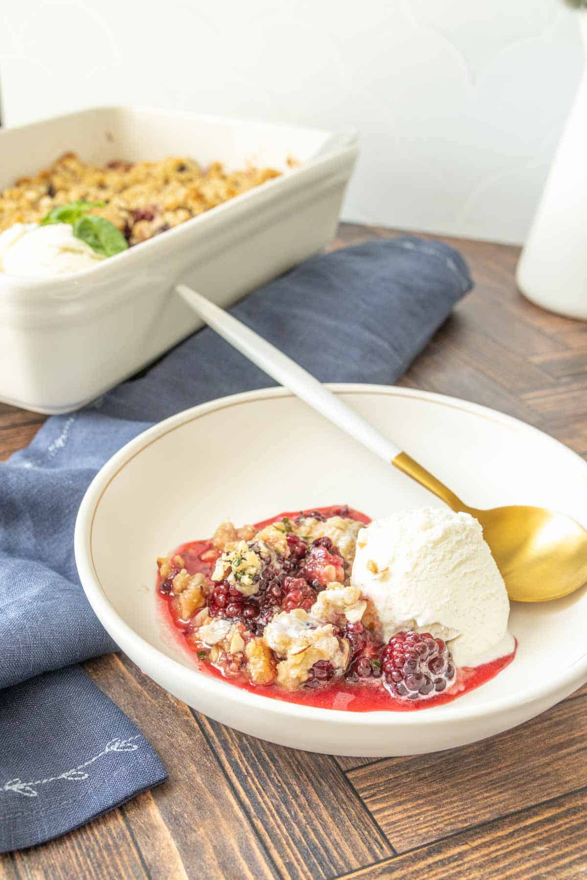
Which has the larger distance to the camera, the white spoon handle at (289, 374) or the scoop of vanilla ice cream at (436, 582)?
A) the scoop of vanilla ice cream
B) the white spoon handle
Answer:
B
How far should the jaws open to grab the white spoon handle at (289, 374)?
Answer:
10 mm.
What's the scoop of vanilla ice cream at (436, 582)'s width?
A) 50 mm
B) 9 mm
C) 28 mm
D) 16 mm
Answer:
A
